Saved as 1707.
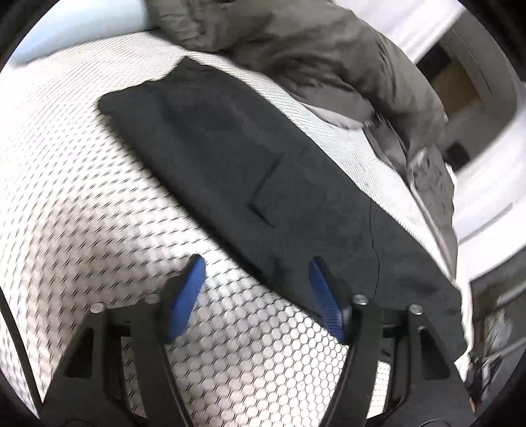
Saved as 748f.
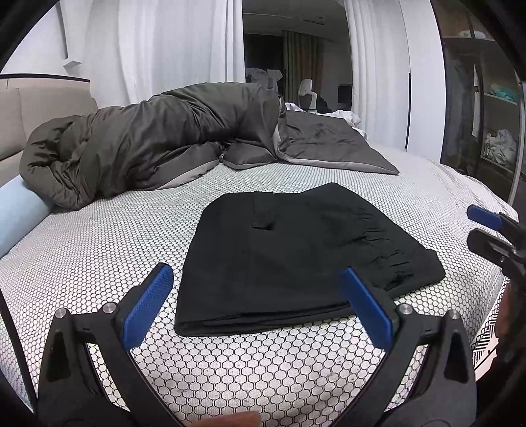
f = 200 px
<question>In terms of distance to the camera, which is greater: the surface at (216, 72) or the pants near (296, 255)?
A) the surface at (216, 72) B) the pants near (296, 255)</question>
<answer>A</answer>
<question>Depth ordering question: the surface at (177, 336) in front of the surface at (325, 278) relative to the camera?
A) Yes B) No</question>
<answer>A</answer>
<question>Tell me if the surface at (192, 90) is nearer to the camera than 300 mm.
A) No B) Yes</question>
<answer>A</answer>
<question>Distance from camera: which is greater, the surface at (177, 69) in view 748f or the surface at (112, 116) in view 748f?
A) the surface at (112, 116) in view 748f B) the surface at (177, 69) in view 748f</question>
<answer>B</answer>
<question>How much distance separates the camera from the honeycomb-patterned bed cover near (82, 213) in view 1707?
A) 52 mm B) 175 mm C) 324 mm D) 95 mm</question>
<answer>D</answer>
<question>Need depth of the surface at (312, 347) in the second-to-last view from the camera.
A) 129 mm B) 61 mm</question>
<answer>A</answer>
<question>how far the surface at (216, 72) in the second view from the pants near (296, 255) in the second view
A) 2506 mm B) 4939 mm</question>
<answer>A</answer>
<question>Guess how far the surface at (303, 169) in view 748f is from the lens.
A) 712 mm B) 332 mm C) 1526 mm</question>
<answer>A</answer>
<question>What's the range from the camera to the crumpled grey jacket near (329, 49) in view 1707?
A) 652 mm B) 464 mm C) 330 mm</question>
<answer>C</answer>
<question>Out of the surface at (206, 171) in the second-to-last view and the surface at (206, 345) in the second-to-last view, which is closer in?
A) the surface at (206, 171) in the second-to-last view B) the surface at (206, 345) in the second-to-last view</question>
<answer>B</answer>
